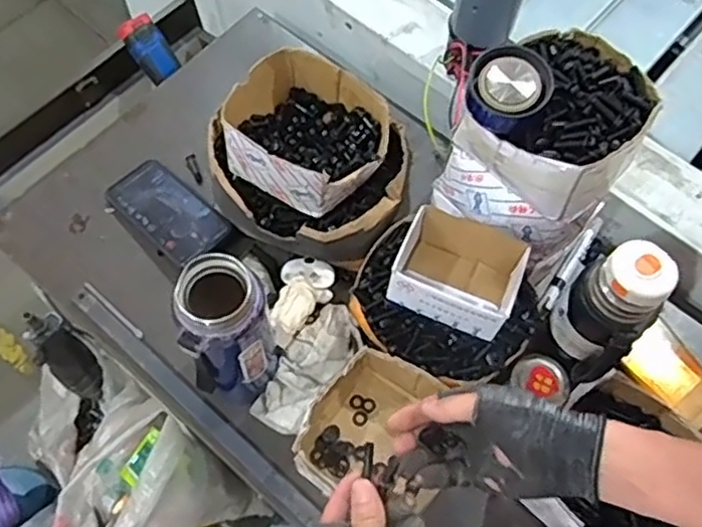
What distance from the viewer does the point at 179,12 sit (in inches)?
41.60

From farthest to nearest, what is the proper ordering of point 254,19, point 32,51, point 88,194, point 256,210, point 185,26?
point 32,51, point 185,26, point 254,19, point 88,194, point 256,210

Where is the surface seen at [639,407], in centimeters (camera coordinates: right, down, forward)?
(29.0, 14.5, 66.9)

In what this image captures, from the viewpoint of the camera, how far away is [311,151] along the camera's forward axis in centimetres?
75.4

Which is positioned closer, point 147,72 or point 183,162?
point 183,162

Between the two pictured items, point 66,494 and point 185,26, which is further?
point 185,26

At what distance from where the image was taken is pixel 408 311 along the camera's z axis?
0.670m

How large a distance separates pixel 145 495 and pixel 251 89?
511 millimetres

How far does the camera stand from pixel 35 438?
1.144 metres

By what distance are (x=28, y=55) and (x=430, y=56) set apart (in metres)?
1.356

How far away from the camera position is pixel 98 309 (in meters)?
0.755

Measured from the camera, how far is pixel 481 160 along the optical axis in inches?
25.30

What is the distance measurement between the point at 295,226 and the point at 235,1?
0.504m

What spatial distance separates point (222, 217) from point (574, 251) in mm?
423

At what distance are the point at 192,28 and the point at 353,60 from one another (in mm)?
300

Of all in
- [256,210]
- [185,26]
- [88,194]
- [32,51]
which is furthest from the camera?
[32,51]

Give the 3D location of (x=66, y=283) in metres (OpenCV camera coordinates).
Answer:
(-0.329, 0.023, 0.771)

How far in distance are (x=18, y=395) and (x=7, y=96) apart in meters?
0.775

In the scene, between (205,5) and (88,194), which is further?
(205,5)

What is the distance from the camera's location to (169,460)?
2.707 ft

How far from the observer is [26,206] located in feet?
2.658

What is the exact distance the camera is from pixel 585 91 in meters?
0.598

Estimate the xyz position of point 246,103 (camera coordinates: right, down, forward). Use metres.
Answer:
(-0.118, -0.181, 0.753)
